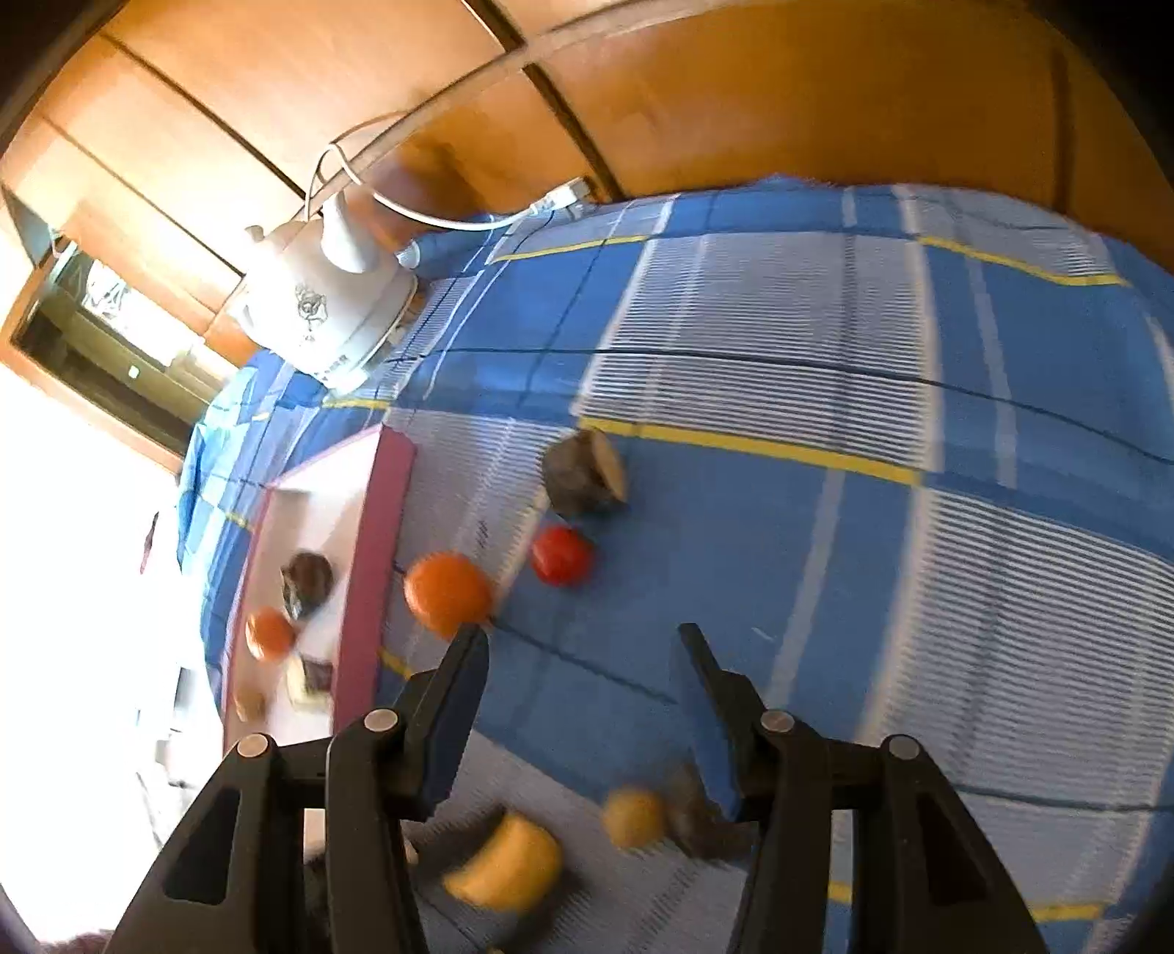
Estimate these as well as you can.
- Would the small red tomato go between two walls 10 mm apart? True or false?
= False
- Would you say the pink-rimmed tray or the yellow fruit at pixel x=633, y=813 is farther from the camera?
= pink-rimmed tray
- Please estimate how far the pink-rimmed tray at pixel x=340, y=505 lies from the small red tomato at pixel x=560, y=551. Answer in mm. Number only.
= 219
